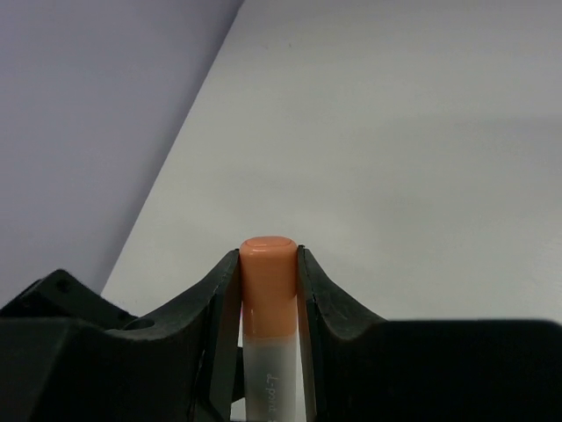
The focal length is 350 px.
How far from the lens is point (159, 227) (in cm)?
52.9

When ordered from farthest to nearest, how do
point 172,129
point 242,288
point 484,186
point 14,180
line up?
point 172,129, point 14,180, point 484,186, point 242,288

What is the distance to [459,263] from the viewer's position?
26.4cm

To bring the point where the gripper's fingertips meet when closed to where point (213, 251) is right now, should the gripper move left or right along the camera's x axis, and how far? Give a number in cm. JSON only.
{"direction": "left", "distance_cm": 8.1}

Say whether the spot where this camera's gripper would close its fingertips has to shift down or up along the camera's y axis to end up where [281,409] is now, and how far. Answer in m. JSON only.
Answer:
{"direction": "down", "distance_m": 0.070}

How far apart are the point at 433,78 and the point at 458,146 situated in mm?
86

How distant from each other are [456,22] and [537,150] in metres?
0.173

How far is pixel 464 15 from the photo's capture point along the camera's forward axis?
0.348 meters

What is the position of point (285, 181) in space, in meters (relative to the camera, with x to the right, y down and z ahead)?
(0.004, -0.037, 0.408)

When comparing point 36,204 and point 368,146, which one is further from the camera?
point 36,204

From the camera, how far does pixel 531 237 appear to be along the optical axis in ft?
0.796

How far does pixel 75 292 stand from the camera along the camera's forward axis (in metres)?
0.172

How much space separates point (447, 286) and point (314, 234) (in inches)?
5.29

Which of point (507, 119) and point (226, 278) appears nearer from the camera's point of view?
point (226, 278)

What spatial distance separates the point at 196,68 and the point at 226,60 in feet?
0.246

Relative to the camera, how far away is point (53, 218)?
519mm

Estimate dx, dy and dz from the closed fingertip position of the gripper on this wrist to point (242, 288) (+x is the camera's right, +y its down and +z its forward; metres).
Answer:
(-0.010, 0.010, -0.016)

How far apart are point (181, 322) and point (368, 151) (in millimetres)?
311

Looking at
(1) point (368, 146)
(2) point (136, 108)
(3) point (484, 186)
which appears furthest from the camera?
(2) point (136, 108)

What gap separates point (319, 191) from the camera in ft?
1.220

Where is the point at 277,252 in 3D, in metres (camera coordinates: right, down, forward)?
(-0.002, 0.015, 0.136)

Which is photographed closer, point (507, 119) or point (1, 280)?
point (507, 119)

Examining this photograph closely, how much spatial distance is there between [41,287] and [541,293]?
0.960ft

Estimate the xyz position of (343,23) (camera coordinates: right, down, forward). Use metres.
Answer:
(0.081, -0.251, 0.456)

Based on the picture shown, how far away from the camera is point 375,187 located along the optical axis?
0.333 metres

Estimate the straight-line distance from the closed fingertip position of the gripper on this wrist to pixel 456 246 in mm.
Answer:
186

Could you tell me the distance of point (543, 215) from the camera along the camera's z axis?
24.3 centimetres
